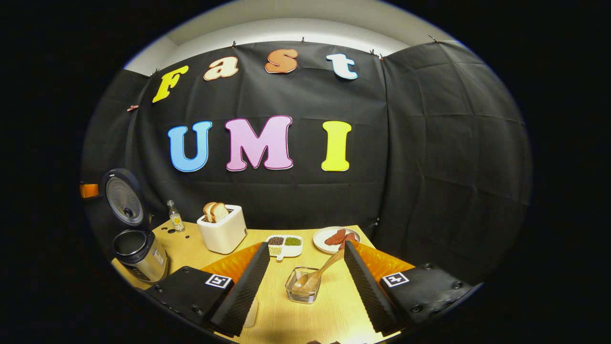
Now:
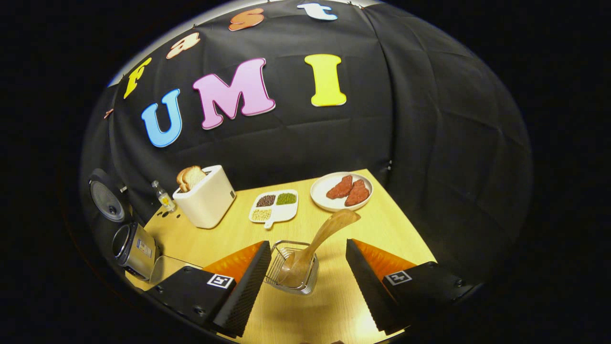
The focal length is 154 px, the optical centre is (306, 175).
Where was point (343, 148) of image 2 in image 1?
[340, 206]
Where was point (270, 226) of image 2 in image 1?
[281, 259]
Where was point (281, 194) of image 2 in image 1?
[288, 238]
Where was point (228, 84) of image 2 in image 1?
[257, 135]
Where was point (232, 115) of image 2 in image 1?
[255, 165]
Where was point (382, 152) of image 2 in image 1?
[371, 211]
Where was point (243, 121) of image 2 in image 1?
[263, 172]
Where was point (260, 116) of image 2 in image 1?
[278, 171]
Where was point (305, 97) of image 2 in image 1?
[317, 161]
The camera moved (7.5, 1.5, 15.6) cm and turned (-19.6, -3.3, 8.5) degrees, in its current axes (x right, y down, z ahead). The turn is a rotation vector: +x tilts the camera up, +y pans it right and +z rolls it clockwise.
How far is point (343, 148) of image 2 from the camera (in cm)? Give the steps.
Same point in image 1: (340, 206)
Lens distortion: small
Corrected for the turn = (340, 206) rotated by (19.6, 3.3, -8.5) degrees = (350, 147)
Parallax in x = 350 − 343 = 7 px, too small to triangulate
Estimated depth ≈ 71.0 cm
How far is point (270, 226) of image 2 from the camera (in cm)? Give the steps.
Same point in image 1: (281, 259)
Lens distortion: too large to triangulate
Estimated depth ≈ 39.2 cm
